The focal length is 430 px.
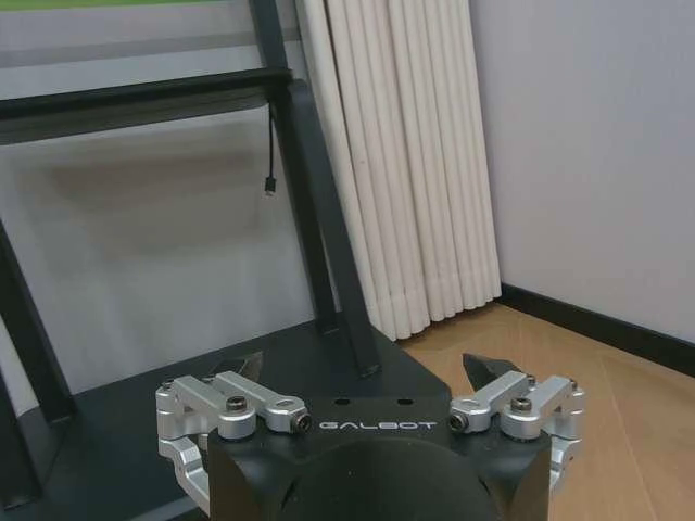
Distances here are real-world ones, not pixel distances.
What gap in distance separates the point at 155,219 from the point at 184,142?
6.65 inches

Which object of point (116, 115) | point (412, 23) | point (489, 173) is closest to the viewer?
point (116, 115)

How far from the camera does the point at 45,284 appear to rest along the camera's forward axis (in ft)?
2.685

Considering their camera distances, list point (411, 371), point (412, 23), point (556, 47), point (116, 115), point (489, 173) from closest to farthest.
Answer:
point (116, 115) → point (411, 371) → point (556, 47) → point (412, 23) → point (489, 173)

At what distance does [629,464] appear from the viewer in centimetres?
57.4

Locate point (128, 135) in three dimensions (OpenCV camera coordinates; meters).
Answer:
(-0.417, -0.253, 0.824)

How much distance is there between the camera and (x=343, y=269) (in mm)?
708

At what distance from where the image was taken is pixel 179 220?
89.3 centimetres

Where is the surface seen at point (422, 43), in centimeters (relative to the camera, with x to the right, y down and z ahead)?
(16.7, -45.6, 87.2)

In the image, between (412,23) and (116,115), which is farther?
(412,23)

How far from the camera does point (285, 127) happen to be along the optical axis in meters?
0.796

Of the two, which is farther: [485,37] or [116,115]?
[485,37]

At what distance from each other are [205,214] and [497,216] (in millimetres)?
686

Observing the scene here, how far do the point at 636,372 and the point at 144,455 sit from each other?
83.9 cm

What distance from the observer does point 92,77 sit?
0.785 meters

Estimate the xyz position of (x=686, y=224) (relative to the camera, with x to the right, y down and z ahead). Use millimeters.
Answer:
(555, -65, 677)

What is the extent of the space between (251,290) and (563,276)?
696mm

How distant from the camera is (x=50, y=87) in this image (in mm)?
757

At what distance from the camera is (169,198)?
0.877m

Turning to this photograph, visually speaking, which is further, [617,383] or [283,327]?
[283,327]

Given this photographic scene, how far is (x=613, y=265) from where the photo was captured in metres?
0.809

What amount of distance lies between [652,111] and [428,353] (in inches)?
23.65

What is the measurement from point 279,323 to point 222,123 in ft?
1.553
